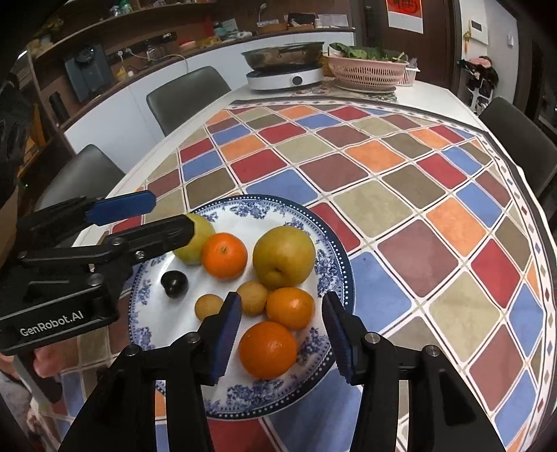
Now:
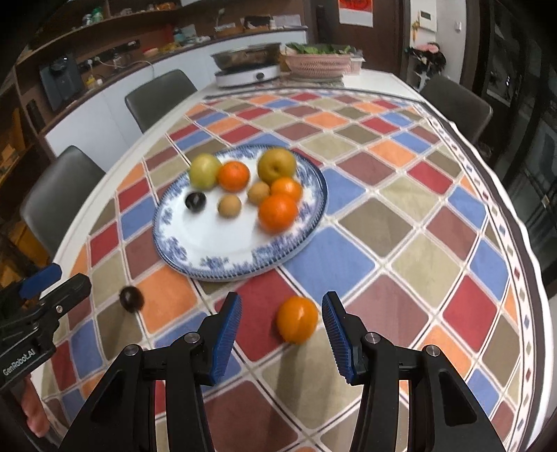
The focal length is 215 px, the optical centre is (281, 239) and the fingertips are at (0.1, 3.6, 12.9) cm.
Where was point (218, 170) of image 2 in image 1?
[205, 244]
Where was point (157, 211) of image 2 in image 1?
[136, 279]
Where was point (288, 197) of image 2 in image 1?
[285, 331]
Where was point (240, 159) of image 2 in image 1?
[243, 218]
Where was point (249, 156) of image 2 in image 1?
[256, 215]
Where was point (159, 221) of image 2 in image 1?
[136, 295]
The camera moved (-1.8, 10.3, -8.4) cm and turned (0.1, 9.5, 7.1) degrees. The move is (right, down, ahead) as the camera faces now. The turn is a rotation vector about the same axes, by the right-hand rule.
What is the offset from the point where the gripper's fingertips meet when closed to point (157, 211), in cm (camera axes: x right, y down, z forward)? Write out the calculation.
Same point in image 1: (136, 279)
Lens distortion: too large to triangulate
Depth ≈ 24.9 cm
Right of the camera ≈ -16.5 cm
Down from the camera ≈ -3.7 cm
Offset = (right, down, depth) − fingertips = (-16.5, -3.7, 24.9) − (0.1, 3.6, 12.9) = (-16.6, -7.3, 12.0) cm
Between the fingers? no
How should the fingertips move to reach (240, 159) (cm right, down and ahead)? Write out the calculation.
Same point in image 1: (243, 218)
Lens distortion: too large to triangulate
Depth ≈ 30.0 cm
Right of the camera ≈ -6.1 cm
Down from the camera ≈ -12.0 cm
Offset = (right, down, depth) − fingertips = (-6.1, -12.0, 30.0) − (0.1, 3.6, 12.9) = (-6.2, -15.6, 17.1) cm
Between the fingers? no
